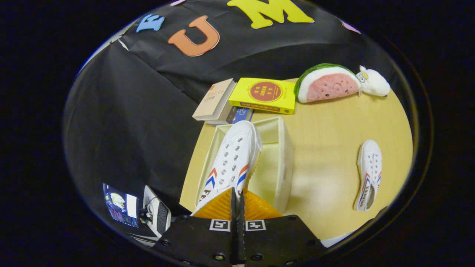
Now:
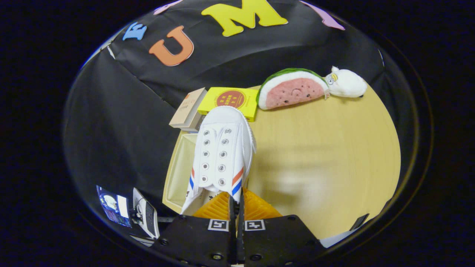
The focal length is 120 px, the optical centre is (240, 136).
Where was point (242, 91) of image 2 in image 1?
[277, 82]
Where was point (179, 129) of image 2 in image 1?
[202, 122]
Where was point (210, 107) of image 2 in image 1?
[244, 98]
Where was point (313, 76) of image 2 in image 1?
[349, 73]
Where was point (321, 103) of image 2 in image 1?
[355, 99]
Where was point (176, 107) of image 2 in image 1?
[199, 99]
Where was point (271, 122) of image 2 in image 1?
[309, 116]
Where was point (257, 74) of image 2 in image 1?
[287, 67]
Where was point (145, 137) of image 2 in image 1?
[162, 132]
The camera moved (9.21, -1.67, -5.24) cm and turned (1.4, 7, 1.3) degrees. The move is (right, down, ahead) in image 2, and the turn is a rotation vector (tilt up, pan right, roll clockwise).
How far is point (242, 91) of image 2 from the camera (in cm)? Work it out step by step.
In image 1: (277, 82)
Lens distortion: too large to triangulate
Depth by eye ≈ 54.6 cm
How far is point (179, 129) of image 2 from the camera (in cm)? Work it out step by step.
In image 1: (202, 122)
Lens distortion: too large to triangulate
Depth by eye ≈ 101.0 cm
